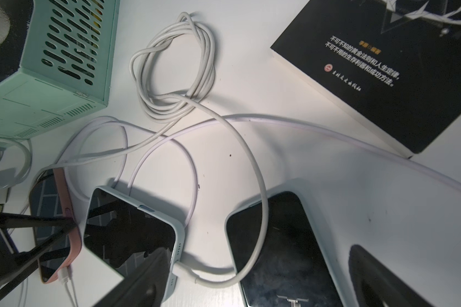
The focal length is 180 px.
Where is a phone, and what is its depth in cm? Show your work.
Location: (127, 229)
Opposite edges: (117, 271), (150, 207)
Apparent size = √((150 - 117)² + (271 - 207)²) = 72 px
Actual size ≈ 7.3 cm
Distance = focal length × actual size / apparent size = 180 × 7.3 / 72 = 18.2 cm
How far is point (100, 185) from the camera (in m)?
0.257
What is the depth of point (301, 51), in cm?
17.2
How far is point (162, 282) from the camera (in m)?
0.090
